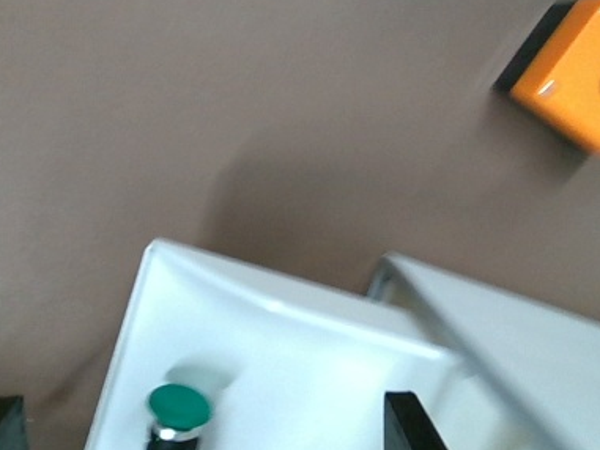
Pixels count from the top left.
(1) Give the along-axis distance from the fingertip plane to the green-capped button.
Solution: 16.6 centimeters
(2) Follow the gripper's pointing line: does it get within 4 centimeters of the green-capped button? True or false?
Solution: false
